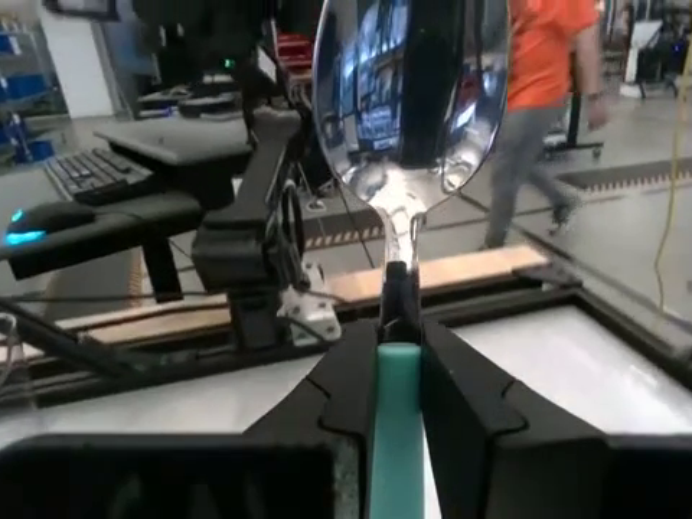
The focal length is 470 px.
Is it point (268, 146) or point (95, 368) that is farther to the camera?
point (268, 146)

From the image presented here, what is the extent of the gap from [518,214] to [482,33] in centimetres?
334.6

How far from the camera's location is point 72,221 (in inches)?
29.02

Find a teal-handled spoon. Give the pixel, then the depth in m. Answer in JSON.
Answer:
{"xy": [400, 173], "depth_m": 0.098}

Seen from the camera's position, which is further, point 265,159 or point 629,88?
point 629,88

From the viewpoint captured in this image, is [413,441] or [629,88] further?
[629,88]

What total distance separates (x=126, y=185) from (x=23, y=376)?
466mm

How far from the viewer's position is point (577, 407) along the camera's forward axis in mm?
402

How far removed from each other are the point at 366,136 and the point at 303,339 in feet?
1.34

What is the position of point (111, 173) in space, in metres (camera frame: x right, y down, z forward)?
(-0.466, -0.171, 0.930)

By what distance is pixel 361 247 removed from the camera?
2.79 m

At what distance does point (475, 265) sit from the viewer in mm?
627

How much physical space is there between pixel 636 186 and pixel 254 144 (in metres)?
3.77

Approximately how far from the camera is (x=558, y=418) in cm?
6.2

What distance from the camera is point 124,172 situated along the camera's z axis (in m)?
0.93

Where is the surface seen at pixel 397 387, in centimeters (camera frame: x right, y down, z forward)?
(1.0, 2.4, 8.9)

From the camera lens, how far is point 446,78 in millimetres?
94

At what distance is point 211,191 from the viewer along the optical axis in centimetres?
85.0
